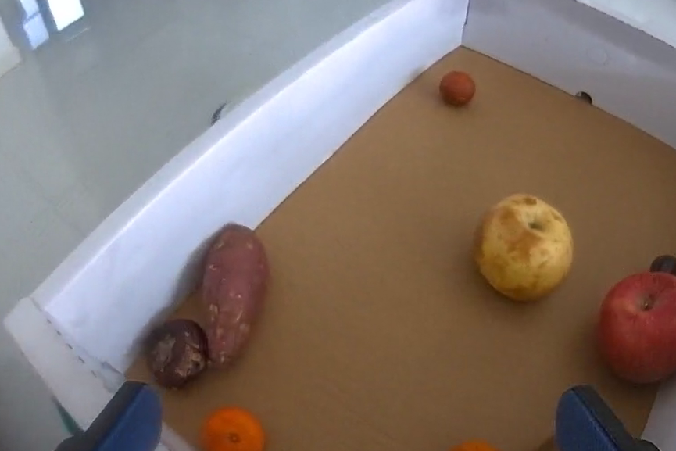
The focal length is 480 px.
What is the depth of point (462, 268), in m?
0.308
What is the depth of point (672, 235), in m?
0.325
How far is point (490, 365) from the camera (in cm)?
27.0
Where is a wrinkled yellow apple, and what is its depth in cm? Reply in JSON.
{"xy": [524, 245], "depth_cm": 25.9}
